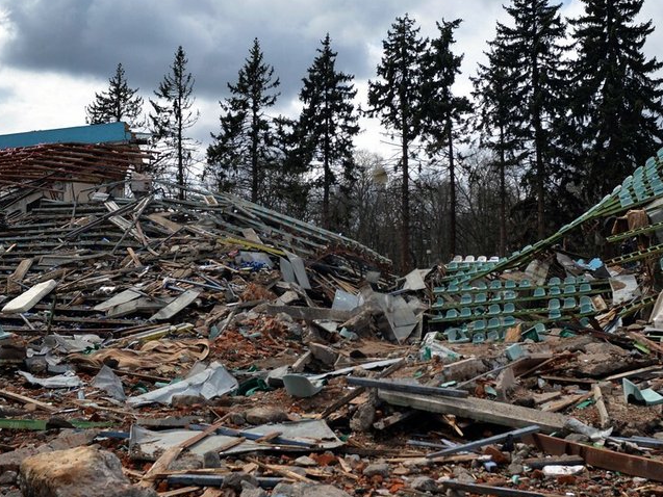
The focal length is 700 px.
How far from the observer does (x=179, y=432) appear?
7094mm

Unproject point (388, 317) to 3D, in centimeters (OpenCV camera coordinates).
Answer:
(129, 155, 1569)

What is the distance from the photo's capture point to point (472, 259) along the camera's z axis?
1705cm

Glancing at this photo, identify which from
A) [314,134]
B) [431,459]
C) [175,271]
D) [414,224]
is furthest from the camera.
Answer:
[414,224]

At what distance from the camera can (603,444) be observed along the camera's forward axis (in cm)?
634

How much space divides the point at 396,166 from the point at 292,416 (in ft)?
83.0

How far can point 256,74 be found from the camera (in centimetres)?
3843

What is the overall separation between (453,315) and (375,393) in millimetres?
7817

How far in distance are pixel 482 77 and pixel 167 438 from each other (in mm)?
29063

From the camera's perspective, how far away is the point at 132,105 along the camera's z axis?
47747 mm

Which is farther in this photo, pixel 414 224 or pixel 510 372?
pixel 414 224

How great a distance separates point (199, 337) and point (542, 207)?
19.5 meters

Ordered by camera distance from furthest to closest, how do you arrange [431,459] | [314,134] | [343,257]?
[314,134] → [343,257] → [431,459]

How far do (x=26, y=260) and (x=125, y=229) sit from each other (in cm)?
270

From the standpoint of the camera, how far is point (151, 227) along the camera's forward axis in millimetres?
20873

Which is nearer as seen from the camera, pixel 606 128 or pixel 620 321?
pixel 620 321

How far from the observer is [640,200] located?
43.1 feet

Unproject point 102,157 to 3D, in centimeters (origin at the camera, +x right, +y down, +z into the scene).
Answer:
(-874, -348, 2792)

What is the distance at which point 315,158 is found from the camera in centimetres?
3630

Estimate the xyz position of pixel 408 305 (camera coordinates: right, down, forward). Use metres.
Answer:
(1.81, 1.32, 16.33)

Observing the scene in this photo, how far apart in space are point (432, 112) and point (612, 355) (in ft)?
78.4

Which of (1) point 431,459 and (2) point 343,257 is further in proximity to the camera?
(2) point 343,257

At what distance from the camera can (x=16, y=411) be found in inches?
318
